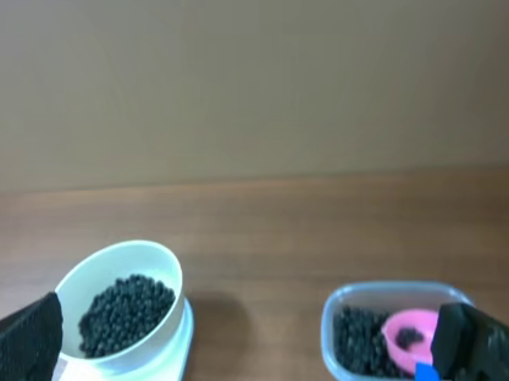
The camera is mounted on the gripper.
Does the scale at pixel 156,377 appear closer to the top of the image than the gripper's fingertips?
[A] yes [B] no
B
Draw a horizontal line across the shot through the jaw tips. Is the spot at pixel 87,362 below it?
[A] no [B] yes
B
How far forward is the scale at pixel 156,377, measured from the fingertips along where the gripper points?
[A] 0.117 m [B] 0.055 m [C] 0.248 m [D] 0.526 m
C
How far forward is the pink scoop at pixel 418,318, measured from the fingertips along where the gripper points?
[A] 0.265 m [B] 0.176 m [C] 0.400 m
A
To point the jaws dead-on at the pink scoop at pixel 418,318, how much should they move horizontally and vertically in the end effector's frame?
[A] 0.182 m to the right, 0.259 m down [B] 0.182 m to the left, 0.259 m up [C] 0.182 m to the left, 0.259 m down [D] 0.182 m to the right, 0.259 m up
A
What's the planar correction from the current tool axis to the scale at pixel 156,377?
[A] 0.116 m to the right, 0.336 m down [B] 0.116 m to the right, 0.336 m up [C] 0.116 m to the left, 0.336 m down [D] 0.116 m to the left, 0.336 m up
C
